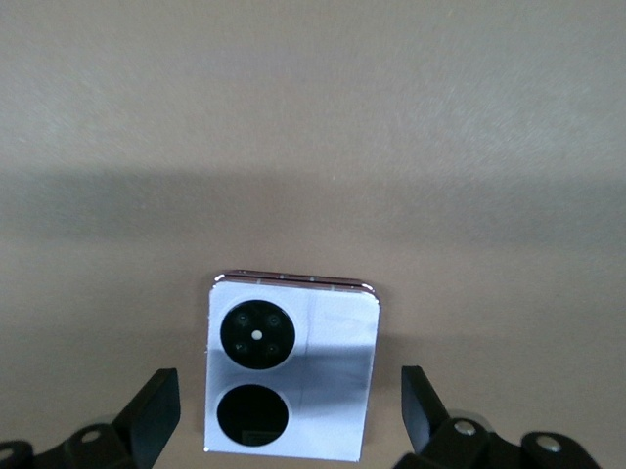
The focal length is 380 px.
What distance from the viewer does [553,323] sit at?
0.588ft

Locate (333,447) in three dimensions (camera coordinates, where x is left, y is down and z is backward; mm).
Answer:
(-8, 97, -172)

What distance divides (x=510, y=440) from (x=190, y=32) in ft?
0.798

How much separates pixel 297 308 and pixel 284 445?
66 mm

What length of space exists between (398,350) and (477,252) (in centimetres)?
5.9

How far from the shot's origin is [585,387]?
18.5 cm

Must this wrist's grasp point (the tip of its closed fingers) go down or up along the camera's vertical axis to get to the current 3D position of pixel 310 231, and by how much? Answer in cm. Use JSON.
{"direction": "up", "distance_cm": 6.2}

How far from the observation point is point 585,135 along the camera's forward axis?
6.43 inches

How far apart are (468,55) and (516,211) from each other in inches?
2.80

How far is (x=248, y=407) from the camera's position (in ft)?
0.541

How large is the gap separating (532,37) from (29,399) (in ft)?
0.917

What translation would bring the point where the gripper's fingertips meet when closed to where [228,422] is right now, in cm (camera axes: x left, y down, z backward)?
(2.8, 2.3, -0.2)

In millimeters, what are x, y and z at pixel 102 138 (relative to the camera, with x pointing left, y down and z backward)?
(92, -42, -162)

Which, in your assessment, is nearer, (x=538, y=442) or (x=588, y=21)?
(x=538, y=442)

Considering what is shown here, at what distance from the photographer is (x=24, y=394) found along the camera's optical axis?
0.589ft

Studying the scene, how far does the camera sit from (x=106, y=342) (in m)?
0.178

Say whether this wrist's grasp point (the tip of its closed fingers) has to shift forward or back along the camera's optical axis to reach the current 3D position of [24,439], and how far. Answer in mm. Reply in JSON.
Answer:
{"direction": "forward", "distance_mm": 20}

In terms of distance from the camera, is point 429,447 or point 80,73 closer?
point 429,447

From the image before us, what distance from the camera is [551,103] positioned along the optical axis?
161 mm

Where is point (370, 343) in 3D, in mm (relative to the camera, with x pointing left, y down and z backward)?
(-24, 46, -162)

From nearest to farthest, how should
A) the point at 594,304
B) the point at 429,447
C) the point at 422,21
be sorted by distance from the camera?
the point at 429,447 < the point at 422,21 < the point at 594,304

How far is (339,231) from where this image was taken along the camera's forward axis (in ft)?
0.558

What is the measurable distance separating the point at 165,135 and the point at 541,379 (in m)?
0.210

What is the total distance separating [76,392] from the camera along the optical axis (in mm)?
181

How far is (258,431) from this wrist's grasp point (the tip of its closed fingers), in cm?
3.1

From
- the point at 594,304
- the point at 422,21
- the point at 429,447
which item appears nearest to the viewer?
the point at 429,447

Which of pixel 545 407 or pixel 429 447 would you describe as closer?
pixel 429 447
